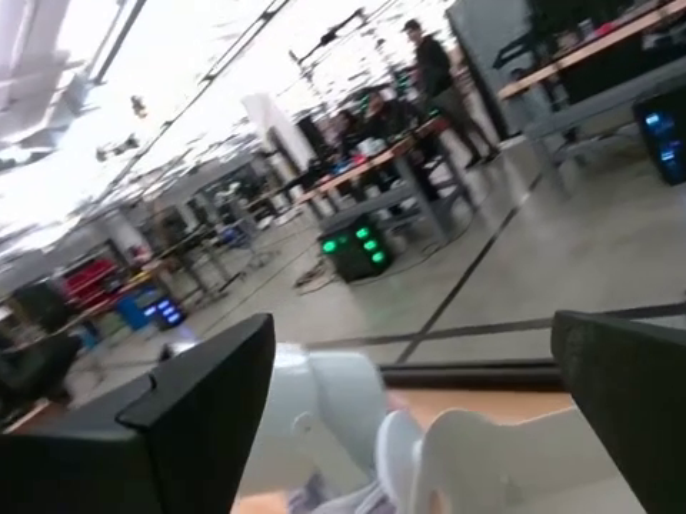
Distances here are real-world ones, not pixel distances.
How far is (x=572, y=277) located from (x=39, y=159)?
4872mm

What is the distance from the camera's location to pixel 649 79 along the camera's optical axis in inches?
91.13

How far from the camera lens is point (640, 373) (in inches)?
2.90

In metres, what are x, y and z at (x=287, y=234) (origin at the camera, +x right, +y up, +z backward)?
(-0.595, 0.247, -5.195)

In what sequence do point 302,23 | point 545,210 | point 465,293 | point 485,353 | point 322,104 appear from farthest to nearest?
point 302,23 > point 322,104 > point 545,210 > point 465,293 > point 485,353

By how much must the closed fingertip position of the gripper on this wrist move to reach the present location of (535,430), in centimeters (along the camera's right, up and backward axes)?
(9.7, -8.6, -16.3)

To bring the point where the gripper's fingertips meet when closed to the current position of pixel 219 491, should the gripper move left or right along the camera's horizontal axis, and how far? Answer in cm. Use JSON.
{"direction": "left", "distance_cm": 3.9}

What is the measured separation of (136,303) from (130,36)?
8.678 ft

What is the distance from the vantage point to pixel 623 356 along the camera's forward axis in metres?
0.078

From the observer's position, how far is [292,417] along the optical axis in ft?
0.997

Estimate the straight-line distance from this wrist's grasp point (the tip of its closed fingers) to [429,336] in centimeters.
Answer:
238.2

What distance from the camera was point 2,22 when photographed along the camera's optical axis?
11.819 feet

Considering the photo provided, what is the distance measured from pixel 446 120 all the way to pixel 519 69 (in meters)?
0.839

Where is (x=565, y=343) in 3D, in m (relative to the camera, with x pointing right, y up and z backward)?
(0.049, -0.019, -0.099)

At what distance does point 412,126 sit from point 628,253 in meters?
1.799

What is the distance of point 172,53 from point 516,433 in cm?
510.6

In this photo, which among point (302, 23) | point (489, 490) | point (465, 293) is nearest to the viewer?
point (489, 490)

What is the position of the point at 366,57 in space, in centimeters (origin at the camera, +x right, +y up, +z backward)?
(20.6, 168.6, -390.4)

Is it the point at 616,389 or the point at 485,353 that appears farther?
the point at 485,353

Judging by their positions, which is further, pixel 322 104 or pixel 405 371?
pixel 322 104

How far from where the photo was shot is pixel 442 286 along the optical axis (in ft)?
9.433

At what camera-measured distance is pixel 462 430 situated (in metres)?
0.283

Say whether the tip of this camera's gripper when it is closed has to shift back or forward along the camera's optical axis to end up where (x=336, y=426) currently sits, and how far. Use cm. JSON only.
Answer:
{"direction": "forward", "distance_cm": 20.8}

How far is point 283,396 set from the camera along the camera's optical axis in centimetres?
30.8

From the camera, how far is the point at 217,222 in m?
5.167

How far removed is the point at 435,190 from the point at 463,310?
1.505 m

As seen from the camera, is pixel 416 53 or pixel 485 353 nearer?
pixel 485 353
